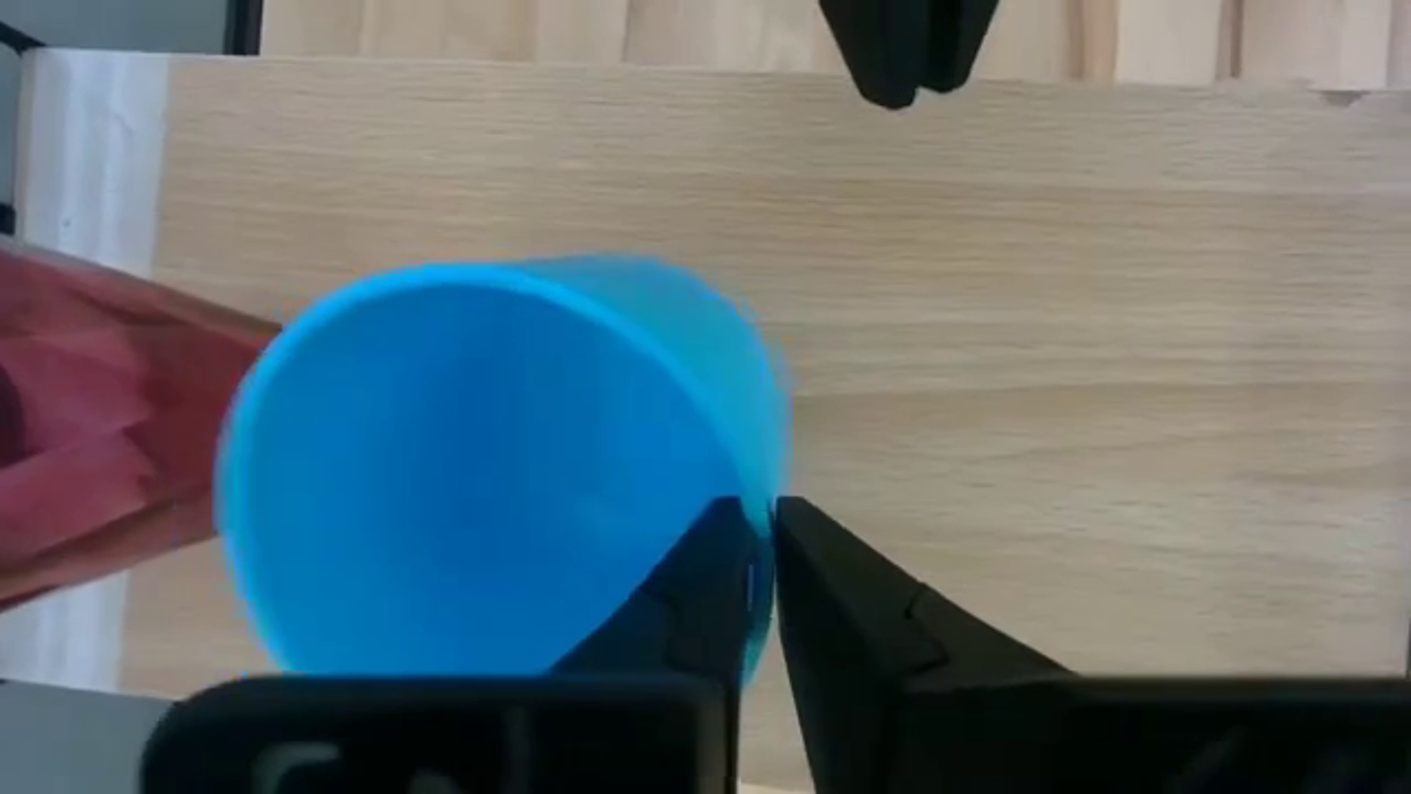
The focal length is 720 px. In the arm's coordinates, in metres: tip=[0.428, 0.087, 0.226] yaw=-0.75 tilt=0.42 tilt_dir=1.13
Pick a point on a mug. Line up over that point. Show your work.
Mug: pixel (488, 477)
Going straight down, the gripper lands at: (785, 481)
Error right in the picture ≈ -0.054 m
Error up in the picture ≈ 0.004 m
Picture right, in the arm's axes = (cos(yaw), sin(yaw)) = (cos(-0.75), sin(-0.75)) = (0.732, -0.682)
Picture up, in the arm's axes = (-sin(yaw), cos(yaw)) = (0.682, 0.732)
Move = error right · picture right + error up · picture up = -0.054 · (0.732, -0.682) + 0.004 · (0.682, 0.732) = (-0.037, 0.040) m
Target = tip + move = (0.428, 0.087) + (-0.037, 0.040) = (0.391, 0.127) m
Length of the move = √((-0.037)² + 0.040²) = 0.054 m
Lined up to begin with (within 0.02 m)? 0.054 ≥ 0.02, so no
